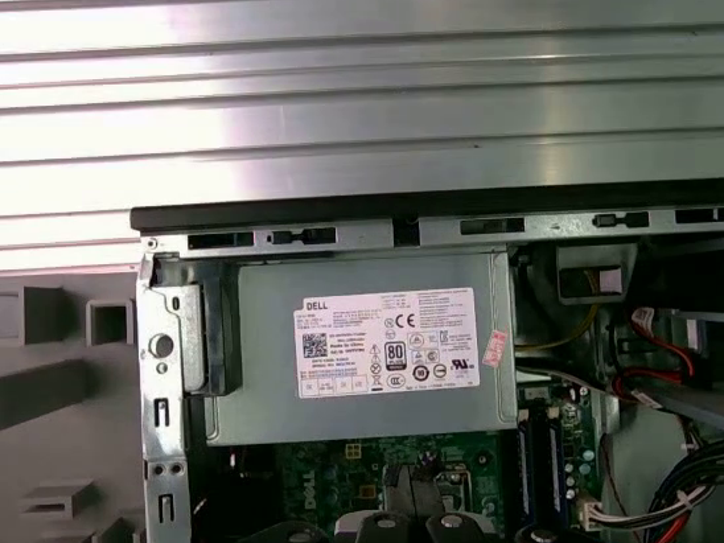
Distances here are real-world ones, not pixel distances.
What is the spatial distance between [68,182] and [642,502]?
48.0cm

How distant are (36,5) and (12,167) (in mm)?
121

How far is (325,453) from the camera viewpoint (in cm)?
36.0

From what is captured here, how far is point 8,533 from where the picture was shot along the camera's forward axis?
1.206 ft

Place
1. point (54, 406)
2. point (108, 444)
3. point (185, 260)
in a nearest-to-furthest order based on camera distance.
point (185, 260) < point (54, 406) < point (108, 444)

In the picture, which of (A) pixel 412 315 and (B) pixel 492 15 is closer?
(A) pixel 412 315

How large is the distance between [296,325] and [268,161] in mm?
194

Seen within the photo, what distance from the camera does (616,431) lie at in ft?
1.203

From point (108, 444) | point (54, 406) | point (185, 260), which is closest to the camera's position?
point (185, 260)

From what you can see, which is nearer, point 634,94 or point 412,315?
point 412,315

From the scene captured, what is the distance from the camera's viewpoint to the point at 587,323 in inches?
14.42

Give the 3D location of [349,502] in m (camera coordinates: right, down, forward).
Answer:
(-0.009, 0.160, 0.358)

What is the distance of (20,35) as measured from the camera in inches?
15.44

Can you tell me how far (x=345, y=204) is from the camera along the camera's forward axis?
213mm

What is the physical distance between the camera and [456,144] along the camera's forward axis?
1.262ft

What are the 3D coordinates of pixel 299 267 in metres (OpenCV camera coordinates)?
(-0.027, -0.002, 0.225)

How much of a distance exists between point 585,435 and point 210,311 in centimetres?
28.1

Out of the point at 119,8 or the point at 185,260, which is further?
the point at 119,8

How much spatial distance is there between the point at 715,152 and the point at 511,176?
0.512 ft

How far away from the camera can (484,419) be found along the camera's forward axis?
0.727 ft

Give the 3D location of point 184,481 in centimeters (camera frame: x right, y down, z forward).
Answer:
(-7.1, 8.4, 20.8)

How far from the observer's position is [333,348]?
223 mm

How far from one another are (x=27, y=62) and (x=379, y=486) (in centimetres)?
39.9
